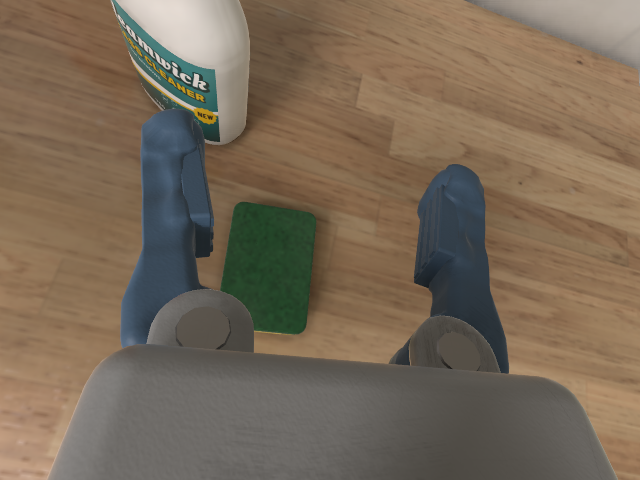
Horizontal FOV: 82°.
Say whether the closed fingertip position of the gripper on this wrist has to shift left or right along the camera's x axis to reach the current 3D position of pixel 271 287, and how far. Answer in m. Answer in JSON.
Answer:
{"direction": "left", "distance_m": 0.036}

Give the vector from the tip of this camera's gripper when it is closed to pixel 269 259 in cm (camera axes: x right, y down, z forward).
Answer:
(-3.8, 3.9, 15.2)

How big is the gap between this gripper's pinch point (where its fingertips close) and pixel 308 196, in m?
0.208

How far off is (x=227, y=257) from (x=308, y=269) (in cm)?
6.0

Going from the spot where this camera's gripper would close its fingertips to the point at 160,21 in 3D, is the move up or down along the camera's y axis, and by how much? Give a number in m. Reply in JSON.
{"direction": "up", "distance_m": 0.101}

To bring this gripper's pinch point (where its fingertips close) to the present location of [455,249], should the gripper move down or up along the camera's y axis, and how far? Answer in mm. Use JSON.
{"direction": "down", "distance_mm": 27}

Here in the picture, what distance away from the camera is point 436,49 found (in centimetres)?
40.8

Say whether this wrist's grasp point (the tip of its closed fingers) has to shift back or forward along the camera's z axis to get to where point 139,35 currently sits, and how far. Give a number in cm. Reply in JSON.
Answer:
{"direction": "forward", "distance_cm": 11.2}

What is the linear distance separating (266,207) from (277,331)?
0.094 meters

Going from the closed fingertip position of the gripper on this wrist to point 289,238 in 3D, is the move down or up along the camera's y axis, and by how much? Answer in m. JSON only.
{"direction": "down", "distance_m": 0.023}

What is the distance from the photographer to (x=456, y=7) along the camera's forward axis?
43.3 centimetres

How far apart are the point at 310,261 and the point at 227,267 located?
0.061 m

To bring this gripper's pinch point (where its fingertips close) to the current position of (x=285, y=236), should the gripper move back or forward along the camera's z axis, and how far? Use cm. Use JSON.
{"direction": "forward", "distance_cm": 15.9}

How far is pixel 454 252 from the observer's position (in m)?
0.095

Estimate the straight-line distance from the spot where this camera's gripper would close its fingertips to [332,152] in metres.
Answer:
0.232

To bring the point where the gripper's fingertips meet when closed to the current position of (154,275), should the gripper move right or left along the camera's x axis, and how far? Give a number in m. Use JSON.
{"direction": "left", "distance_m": 0.033}

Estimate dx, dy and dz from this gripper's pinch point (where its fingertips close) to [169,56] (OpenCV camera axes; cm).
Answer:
(-9.4, -9.0, 10.7)

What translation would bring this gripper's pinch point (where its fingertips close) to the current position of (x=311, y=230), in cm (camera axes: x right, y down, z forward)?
(-0.7, 1.7, 16.5)

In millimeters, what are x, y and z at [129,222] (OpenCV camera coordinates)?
(-150, -14, 288)

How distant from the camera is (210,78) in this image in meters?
0.234
